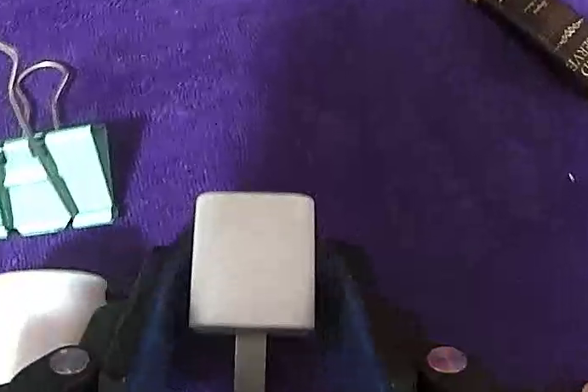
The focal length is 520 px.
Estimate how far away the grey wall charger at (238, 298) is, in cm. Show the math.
Physical span: about 2.5 cm
Edges: (189, 298), (315, 298)
Span in the image = 315 - 189 = 126 px
Depth = focal length * physical span / span in the image = 520 * 2.5 / 126 = 10.3 cm
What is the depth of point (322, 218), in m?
0.134
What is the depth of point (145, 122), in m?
0.147
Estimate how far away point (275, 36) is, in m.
0.159
